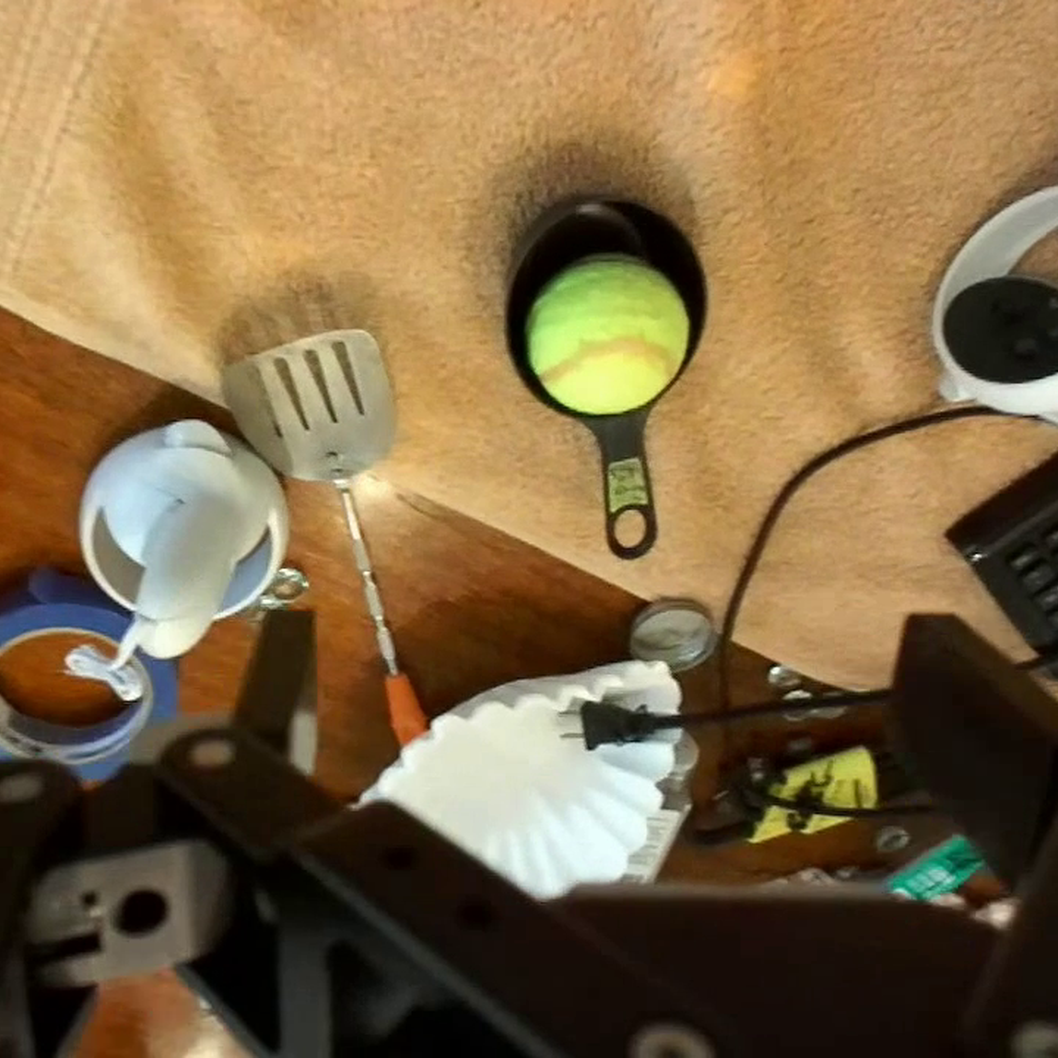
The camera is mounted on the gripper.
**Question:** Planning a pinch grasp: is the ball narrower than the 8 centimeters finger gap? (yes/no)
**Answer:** Yes.

